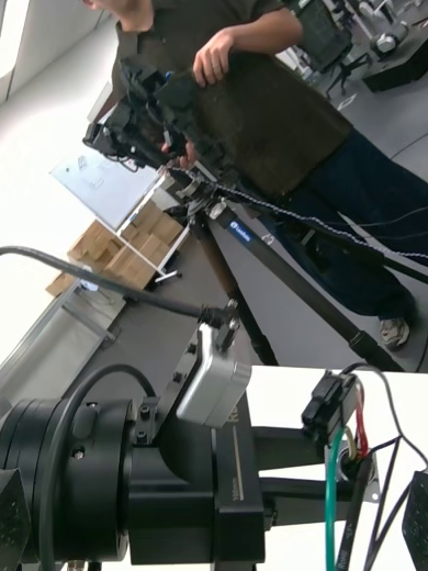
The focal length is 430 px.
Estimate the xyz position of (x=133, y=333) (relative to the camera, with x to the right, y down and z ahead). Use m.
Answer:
(-0.844, 0.499, 4.558)

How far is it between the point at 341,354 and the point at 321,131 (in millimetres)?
1085

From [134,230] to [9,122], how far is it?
6.108ft

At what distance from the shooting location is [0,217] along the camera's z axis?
15.195 ft

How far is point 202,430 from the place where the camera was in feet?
0.81

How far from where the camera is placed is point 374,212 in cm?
127.5

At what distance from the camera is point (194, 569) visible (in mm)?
669

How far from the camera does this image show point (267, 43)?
3.450ft

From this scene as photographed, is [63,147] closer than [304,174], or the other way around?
[304,174]

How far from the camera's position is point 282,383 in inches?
32.17

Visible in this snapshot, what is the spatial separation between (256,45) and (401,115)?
2451 mm

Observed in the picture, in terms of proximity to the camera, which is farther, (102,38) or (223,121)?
(102,38)

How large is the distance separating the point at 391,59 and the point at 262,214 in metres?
3.39

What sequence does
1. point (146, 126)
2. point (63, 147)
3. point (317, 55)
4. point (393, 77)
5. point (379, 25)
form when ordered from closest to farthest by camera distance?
point (146, 126)
point (393, 77)
point (379, 25)
point (317, 55)
point (63, 147)

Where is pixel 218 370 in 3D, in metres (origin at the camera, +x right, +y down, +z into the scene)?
(0.002, 0.039, 0.200)

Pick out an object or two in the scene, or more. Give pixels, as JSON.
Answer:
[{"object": "plug", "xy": [325, 412]}]

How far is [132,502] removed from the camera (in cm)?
21.7

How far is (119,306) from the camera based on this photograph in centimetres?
532.4
